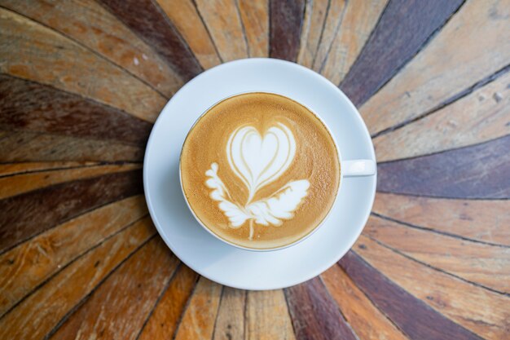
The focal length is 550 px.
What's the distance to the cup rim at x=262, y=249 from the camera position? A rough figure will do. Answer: 13 inches
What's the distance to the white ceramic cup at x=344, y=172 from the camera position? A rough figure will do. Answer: 13 inches
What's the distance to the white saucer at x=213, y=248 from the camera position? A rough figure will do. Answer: 14 inches
